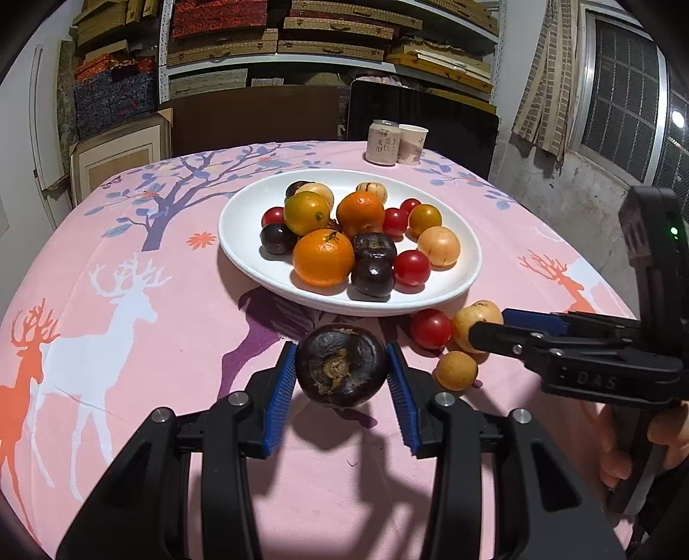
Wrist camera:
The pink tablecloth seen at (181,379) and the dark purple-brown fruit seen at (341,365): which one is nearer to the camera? dark purple-brown fruit
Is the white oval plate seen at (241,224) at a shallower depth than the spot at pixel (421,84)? yes
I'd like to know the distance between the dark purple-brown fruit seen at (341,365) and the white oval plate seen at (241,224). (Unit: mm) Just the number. 191
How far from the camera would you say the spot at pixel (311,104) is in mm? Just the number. 1066
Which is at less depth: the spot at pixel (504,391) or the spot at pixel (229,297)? spot at pixel (504,391)
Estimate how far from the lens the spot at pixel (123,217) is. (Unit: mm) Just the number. 272
